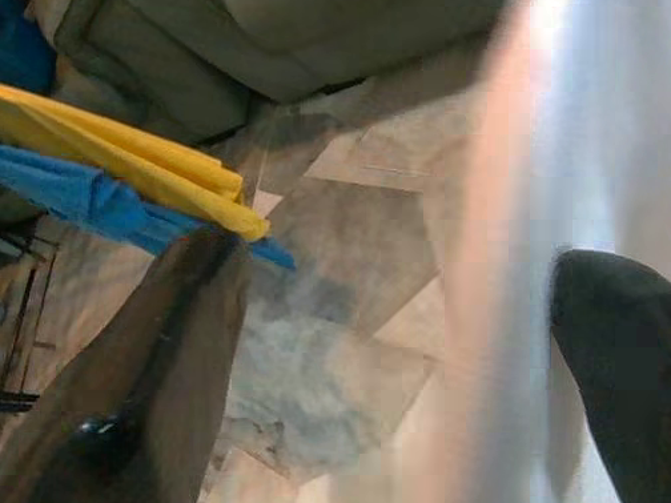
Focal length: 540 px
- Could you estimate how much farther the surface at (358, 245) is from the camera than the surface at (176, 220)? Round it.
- About 30 centimeters.
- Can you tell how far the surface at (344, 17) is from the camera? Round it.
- About 99 centimeters.
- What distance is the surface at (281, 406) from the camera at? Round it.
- About 110 centimeters.
